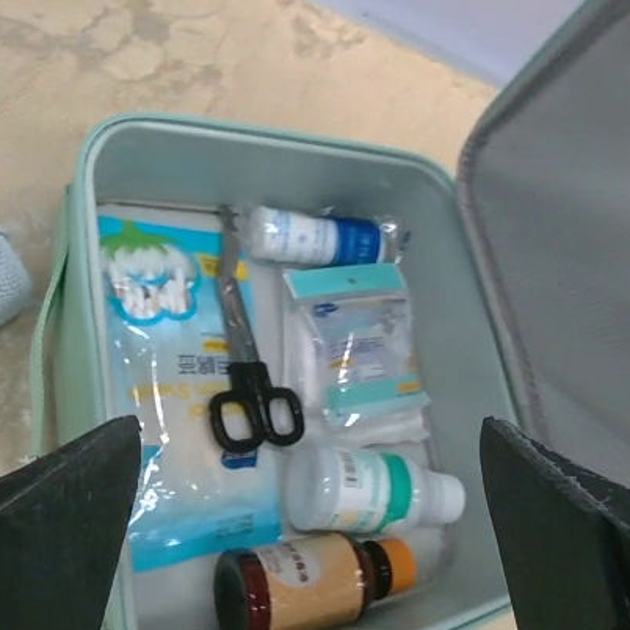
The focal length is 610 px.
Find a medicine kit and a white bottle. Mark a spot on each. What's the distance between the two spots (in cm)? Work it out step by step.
Medicine kit: pixel (571, 282), depth ≈ 29.5 cm
White bottle: pixel (358, 489), depth ≈ 30.9 cm
Gap across the image ≈ 14.6 cm
Depth gap = 30.9 − 29.5 = 1.4 cm
Straight-line distance = √(gap across the image² + depth gap²) = √(14.6² + 1.4²) = 14.7 cm
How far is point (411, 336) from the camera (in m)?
0.374
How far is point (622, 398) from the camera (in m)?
0.278
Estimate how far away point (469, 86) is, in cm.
55.5
